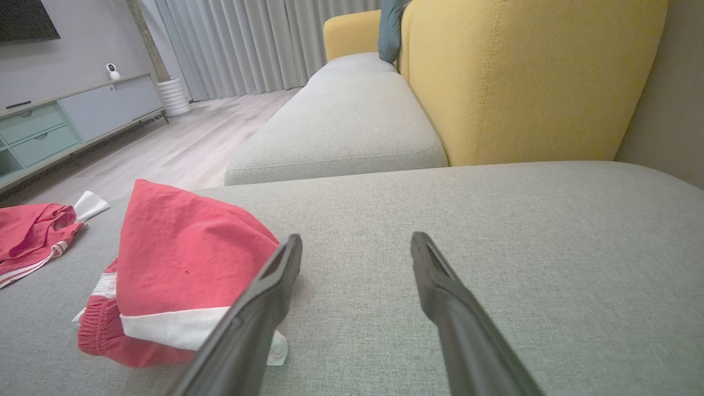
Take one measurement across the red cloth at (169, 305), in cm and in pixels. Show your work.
Actual size ≈ 14.2 cm
Opposite edges: (145, 365), (212, 199)
Apparent size = √((212 − 145)² + (365 − 199)²) = 179 px
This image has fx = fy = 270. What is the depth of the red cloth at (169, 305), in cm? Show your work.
Depth = focal length × actual size / apparent size = 270 × 14.2 / 179 = 21.4 cm
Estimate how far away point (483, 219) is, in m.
0.308
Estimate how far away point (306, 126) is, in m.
0.745
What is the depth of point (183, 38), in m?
3.308
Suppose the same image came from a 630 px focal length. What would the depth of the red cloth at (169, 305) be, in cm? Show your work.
Depth = focal length × actual size / apparent size = 630 × 14.2 / 179 = 50.0 cm
